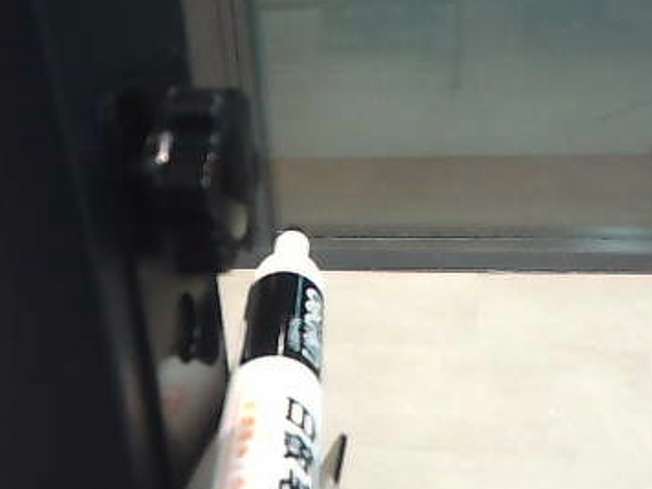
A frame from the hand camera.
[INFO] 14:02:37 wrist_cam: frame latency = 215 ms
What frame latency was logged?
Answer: 215 ms
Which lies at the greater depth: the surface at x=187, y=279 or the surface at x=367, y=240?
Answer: The surface at x=367, y=240
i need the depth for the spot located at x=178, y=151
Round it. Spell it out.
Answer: Nine centimetres
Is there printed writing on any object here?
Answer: Yes, there is writing on the white marker.
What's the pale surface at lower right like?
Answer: Smooth, light beige
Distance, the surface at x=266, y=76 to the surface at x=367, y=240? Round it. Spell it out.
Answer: Forty-three centimetres
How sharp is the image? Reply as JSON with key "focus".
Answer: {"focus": "soft and blurry"}
